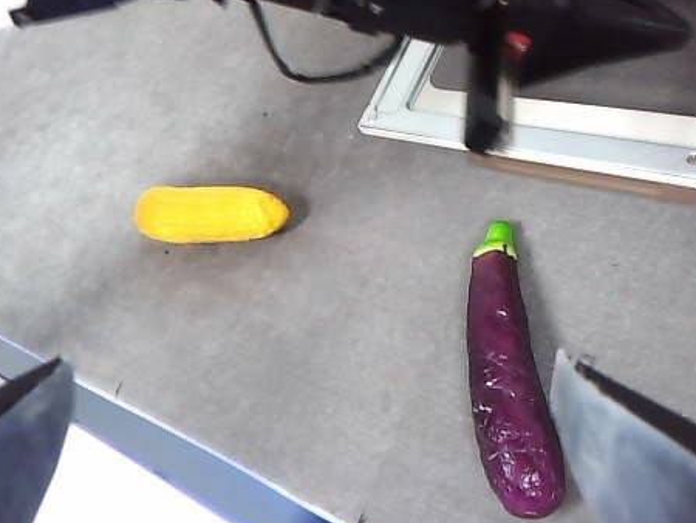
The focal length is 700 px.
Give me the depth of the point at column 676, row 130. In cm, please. 38.7
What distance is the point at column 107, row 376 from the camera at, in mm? 529
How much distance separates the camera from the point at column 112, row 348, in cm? 53.8
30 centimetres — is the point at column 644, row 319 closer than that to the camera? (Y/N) N.
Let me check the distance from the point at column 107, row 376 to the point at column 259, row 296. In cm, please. 13.8
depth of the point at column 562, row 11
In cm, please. 26.0
